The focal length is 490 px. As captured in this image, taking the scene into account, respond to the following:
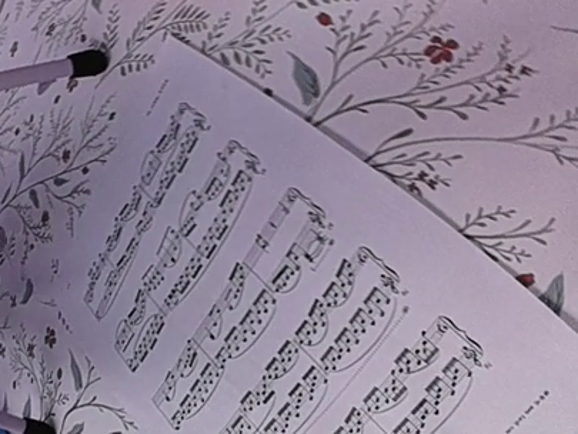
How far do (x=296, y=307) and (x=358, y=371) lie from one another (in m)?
0.04

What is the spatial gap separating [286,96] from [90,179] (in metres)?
0.16

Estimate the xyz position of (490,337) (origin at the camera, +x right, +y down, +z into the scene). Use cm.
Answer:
(8.1, 4.7, 17.8)

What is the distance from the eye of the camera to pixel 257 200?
0.796ft

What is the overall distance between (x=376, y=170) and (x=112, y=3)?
0.830 feet

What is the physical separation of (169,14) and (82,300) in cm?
20.3

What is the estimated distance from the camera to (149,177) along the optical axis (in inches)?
11.23

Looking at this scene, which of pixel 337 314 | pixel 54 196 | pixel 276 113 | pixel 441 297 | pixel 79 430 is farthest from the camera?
pixel 54 196

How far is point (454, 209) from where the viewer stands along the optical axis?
0.630 ft

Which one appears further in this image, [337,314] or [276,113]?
[276,113]

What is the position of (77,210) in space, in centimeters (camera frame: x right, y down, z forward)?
(-15.0, -0.5, 32.4)

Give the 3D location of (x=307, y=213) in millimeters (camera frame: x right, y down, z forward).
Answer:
(9, -2, 227)

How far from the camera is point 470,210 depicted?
18.8 centimetres

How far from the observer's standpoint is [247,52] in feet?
0.84

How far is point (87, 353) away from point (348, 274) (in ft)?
0.65

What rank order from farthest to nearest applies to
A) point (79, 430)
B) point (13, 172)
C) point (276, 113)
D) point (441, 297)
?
point (13, 172), point (79, 430), point (276, 113), point (441, 297)

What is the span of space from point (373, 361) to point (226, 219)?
0.346 ft

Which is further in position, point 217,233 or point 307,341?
point 217,233

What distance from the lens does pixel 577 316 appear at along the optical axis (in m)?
0.16

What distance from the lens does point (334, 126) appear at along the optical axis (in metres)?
0.22

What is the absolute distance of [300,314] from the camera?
22.5cm

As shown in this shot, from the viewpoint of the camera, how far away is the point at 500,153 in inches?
7.23

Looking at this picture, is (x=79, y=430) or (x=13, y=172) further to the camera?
(x=13, y=172)
